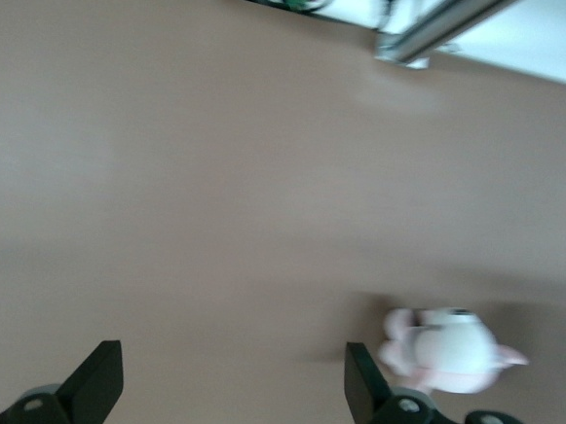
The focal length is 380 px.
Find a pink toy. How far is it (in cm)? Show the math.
Pixel: (452, 354)
Edge pixels: (453, 308), (453, 392)
Apparent size = 392 - 308 = 84 px
Real size ~ 10.8 cm
Depth = focal length * real size / apparent size = 380 * 10.8 / 84 = 48.9 cm
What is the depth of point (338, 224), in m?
0.609
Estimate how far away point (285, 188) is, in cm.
59.0
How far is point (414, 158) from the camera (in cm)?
62.3
